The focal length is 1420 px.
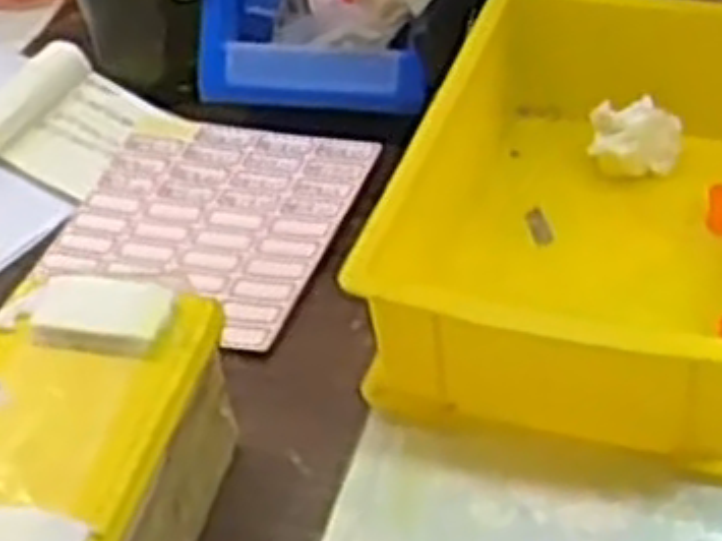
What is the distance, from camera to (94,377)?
0.490 meters

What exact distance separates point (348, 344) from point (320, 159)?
127 millimetres

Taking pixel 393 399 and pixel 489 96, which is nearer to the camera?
pixel 393 399

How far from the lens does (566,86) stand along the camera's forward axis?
2.302 ft

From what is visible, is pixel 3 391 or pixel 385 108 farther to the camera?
pixel 385 108

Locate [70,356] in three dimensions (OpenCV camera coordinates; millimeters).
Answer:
(-101, 30, 499)

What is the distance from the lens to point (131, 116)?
29.97 inches

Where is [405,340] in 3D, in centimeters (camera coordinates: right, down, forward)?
(1.8, 2.7, 55.4)

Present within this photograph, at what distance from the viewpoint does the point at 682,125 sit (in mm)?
665

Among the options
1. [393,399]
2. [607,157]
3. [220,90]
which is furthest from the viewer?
[220,90]

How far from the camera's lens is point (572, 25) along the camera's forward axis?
68.3 centimetres

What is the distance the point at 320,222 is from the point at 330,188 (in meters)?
0.024

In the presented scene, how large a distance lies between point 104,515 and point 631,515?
20.0 cm

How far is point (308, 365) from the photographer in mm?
612

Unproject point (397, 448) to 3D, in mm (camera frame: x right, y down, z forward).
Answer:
(15, 72, 574)

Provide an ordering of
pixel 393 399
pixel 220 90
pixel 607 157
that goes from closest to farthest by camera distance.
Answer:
pixel 393 399, pixel 607 157, pixel 220 90

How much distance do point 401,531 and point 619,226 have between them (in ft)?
0.640

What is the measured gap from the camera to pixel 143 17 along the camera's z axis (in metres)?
0.746

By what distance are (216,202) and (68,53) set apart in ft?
0.430

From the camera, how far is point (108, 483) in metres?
0.458

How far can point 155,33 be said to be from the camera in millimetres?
748

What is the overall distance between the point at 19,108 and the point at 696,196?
35.1 cm
